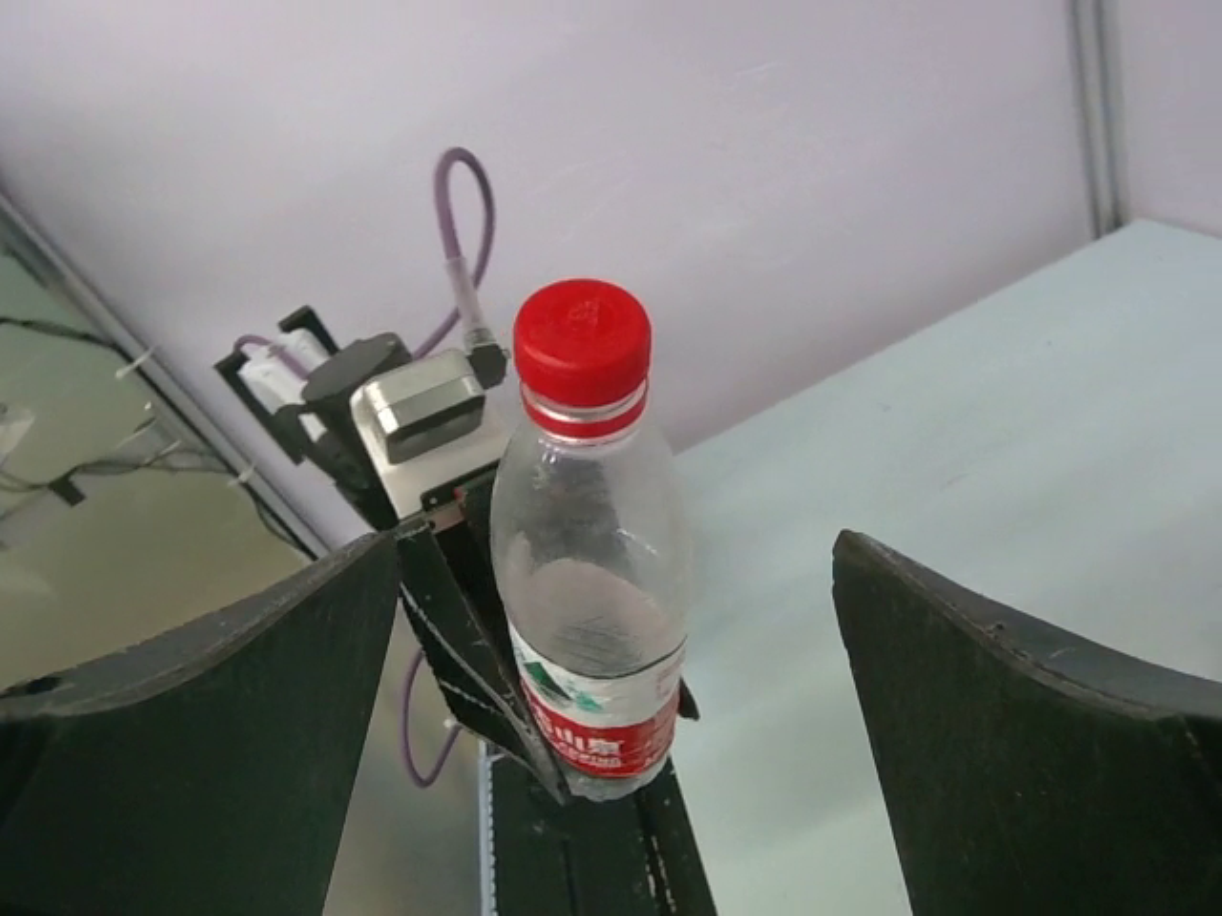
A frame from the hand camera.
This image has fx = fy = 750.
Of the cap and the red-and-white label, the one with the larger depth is the red-and-white label.
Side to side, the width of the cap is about 3.1cm.
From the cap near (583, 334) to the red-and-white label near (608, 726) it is 14.5cm.
